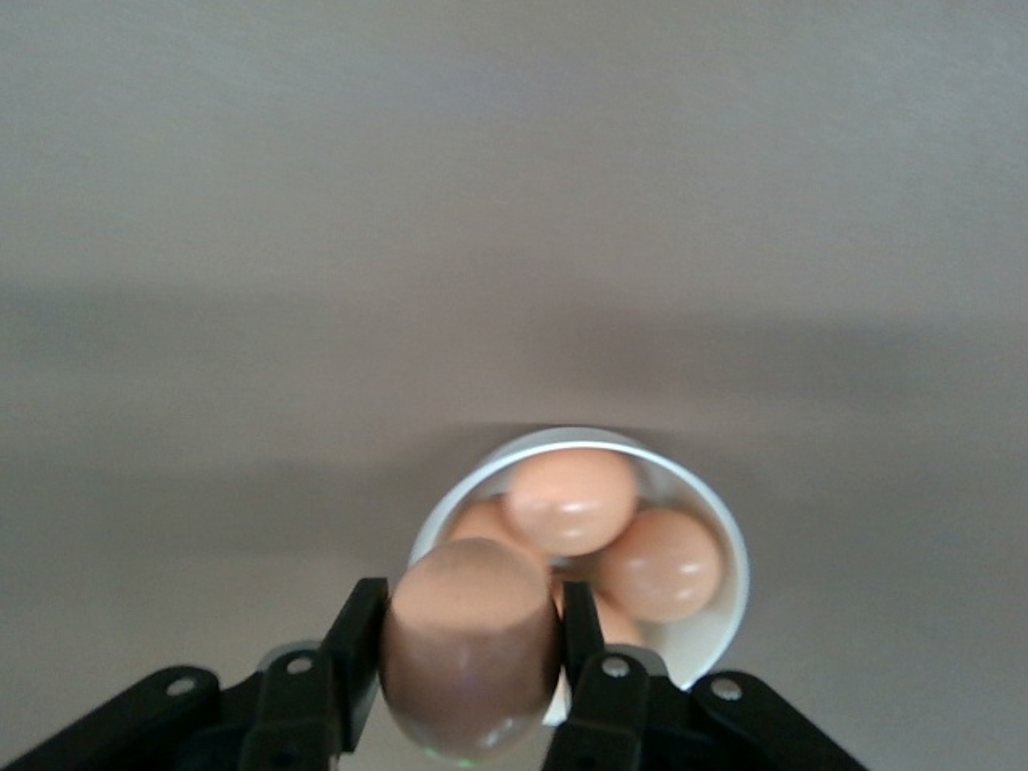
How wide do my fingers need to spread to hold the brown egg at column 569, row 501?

approx. 0.047 m

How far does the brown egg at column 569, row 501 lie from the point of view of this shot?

approx. 0.212 m

